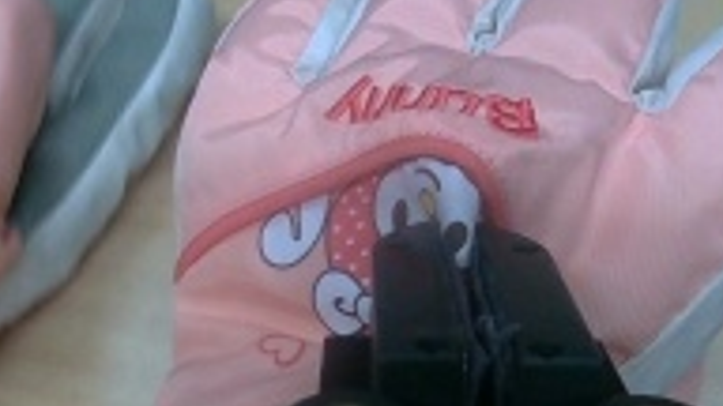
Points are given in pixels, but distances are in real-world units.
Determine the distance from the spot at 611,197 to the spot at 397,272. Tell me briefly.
Around 4.4 cm.

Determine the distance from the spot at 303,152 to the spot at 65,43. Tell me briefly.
Around 11.5 cm.

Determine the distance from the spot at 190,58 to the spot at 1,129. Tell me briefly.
Around 5.6 cm.

